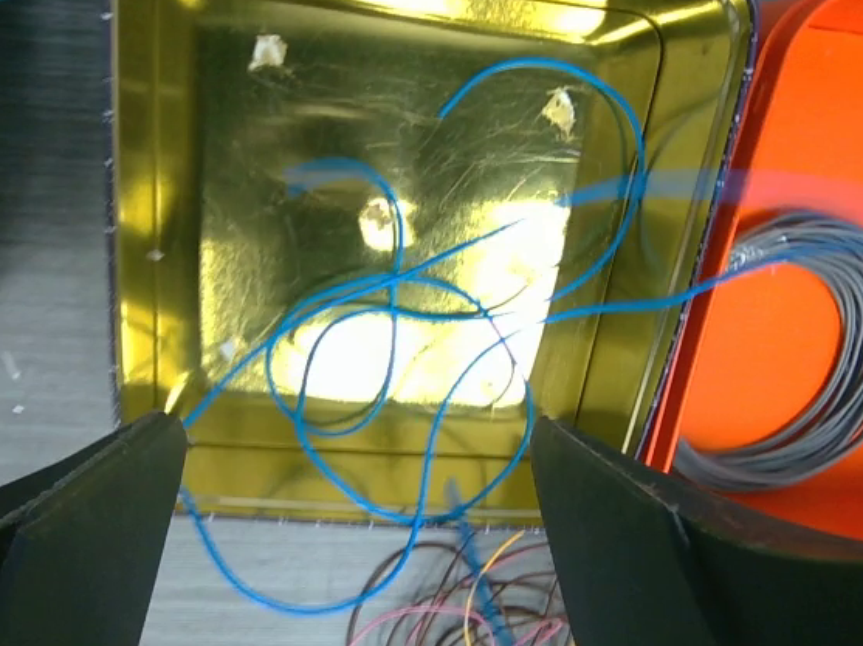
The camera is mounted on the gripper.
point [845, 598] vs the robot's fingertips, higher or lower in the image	lower
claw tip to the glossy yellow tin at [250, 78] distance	0.124 meters
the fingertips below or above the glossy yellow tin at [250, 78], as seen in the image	below
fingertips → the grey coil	0.205 meters
